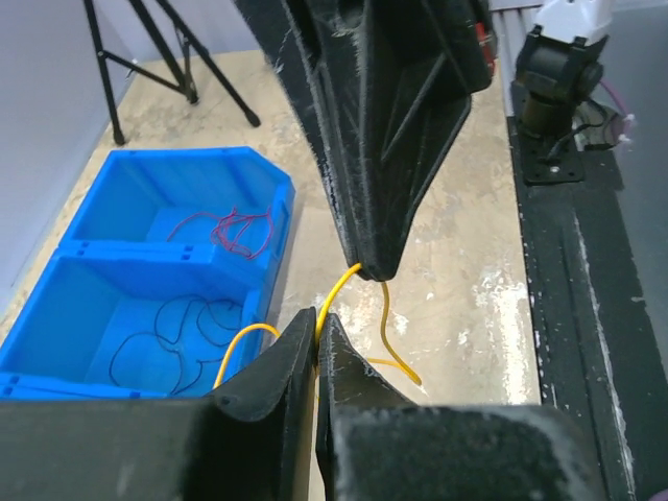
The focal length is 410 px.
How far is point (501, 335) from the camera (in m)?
0.436
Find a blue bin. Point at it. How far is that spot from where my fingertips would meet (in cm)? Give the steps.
Where the fingertips would meet: at (318, 321), depth ~ 14.8 cm
Blue bin: at (115, 324), depth ~ 52.5 cm
Forward = object depth - fingertip depth = 52.5 - 14.8 = 37.7 cm
Right of the fingertips ~ -28.5 cm
Down from the fingertips ~ 6.7 cm
Total distance = sqrt(forward**2 + right**2 + down**2) = sqrt(37.7**2 + (-28.5)**2 + 6.7**2) = 47.7 cm
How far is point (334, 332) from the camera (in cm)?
12.0
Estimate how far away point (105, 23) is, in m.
0.801
